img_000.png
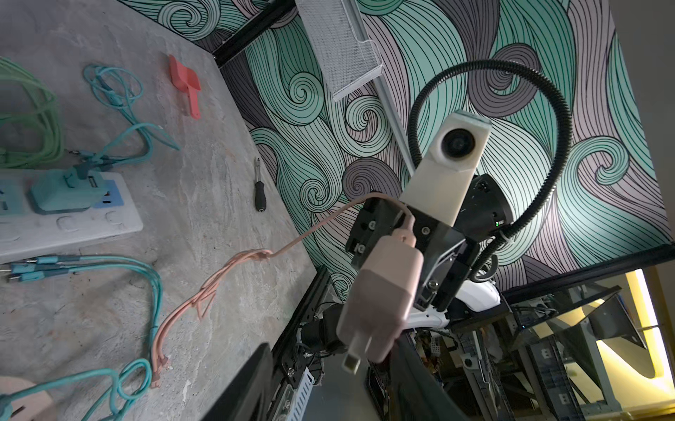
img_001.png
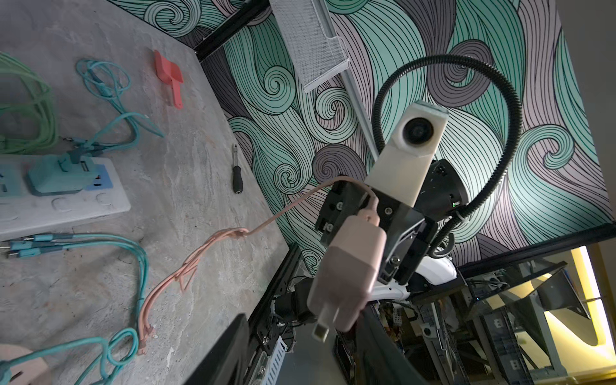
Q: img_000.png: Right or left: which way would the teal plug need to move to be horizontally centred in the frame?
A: right
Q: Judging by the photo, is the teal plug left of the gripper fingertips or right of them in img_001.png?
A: left
